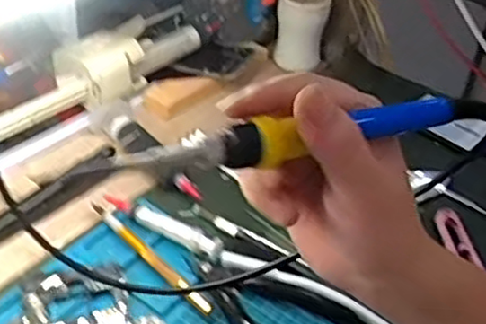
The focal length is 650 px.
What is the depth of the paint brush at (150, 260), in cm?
46.9
